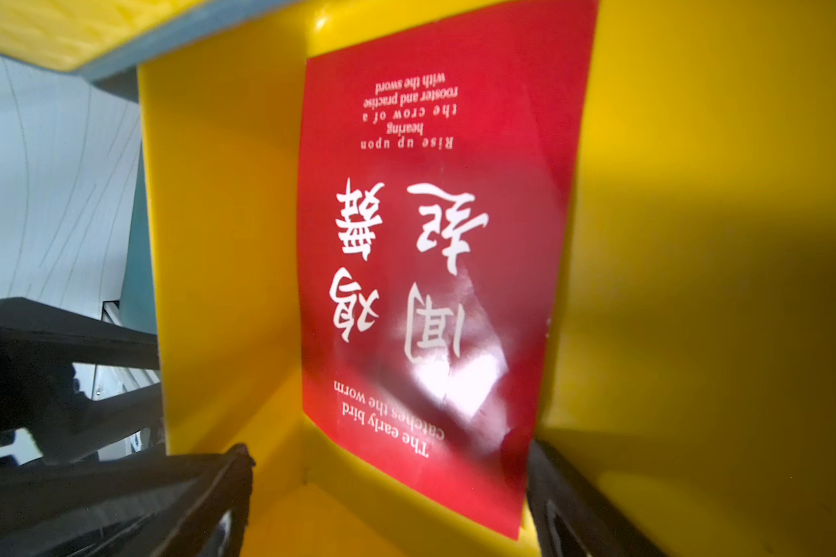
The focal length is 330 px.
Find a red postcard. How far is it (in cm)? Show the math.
Location: (430, 273)
Endpoints: (389, 475), (454, 16)
Apparent span = sqrt((454 - 389)**2 + (475 - 16)**2) = 464 px
Actual span ~ 13.8 cm
Depth = focal length * actual span / apparent span = 330 * 13.8 / 464 = 9.8 cm
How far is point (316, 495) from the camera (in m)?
0.143
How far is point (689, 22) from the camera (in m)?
0.065
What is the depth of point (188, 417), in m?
0.103
